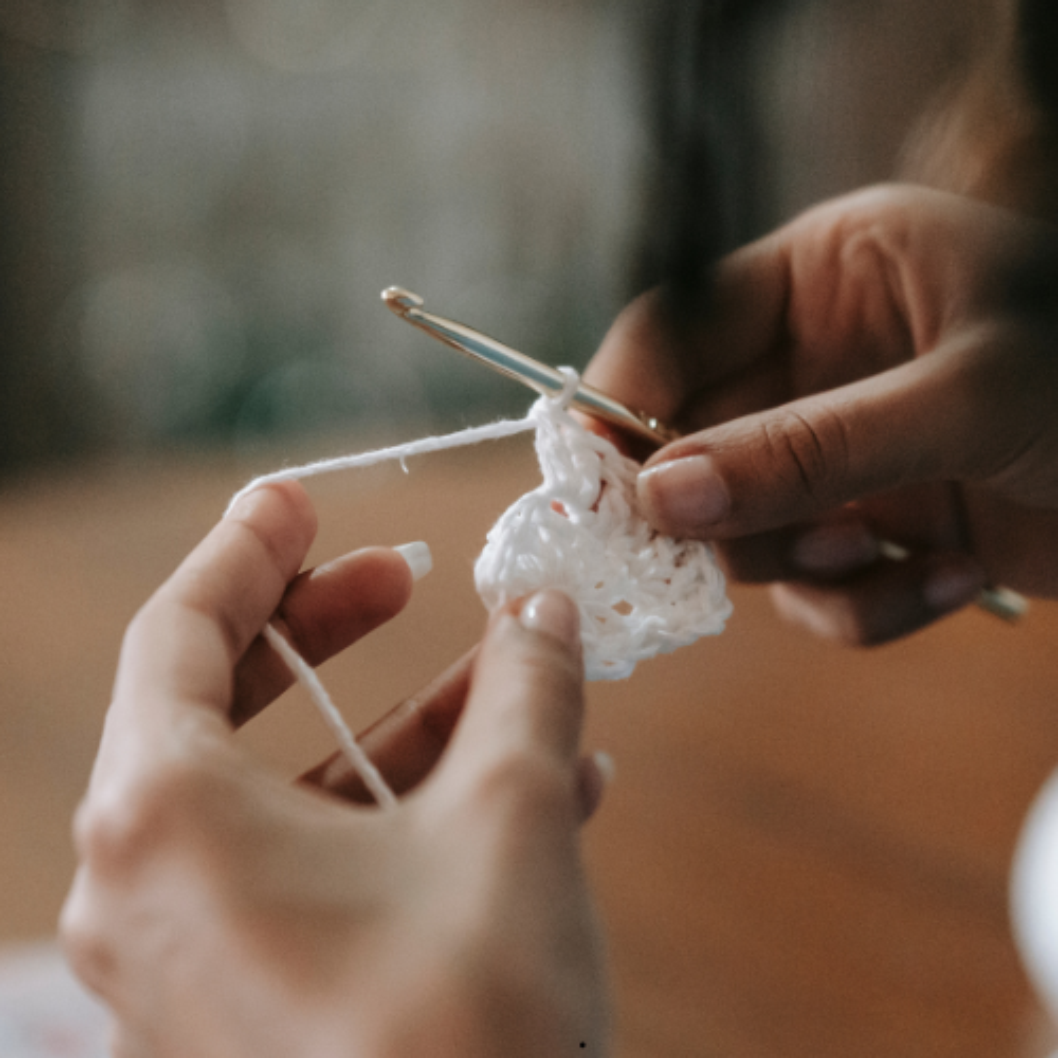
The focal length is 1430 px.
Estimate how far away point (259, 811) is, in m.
0.200
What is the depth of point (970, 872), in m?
0.355
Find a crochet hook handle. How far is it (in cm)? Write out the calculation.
Pixel: (606, 407)
Opposite edges: (384, 299), (1025, 610)
Size in the image = √((1025 - 384)² + (610 - 299)²) = 712 px
Actual size ≈ 13.5 cm
Depth = focal length · actual size / size in the image = 1430 · 13.5 / 712 = 27.1 cm
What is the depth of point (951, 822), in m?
0.372
